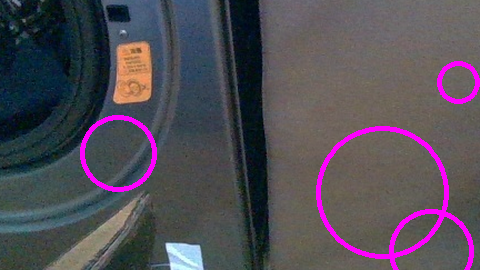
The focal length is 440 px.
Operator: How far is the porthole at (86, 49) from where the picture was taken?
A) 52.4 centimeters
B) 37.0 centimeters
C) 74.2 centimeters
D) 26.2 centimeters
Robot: B) 37.0 centimeters
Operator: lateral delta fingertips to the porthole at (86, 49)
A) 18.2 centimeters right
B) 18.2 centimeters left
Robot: B) 18.2 centimeters left
